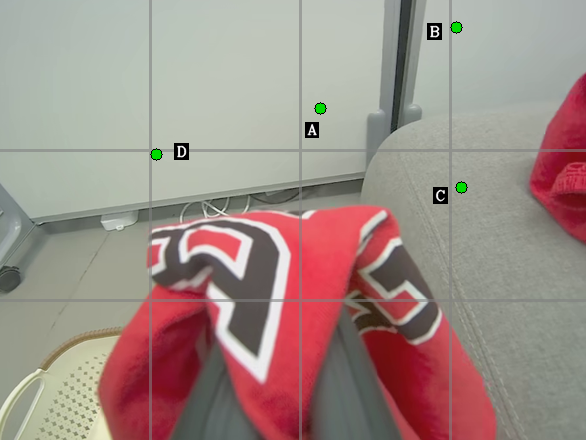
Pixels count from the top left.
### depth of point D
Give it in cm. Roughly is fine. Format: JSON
{"value_cm": 75}

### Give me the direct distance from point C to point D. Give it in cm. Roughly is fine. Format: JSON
{"value_cm": 67}

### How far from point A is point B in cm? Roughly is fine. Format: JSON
{"value_cm": 30}

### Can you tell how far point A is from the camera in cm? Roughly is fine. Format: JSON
{"value_cm": 71}

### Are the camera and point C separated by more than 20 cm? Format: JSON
{"value": true}

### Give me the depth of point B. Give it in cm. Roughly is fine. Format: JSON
{"value_cm": 61}

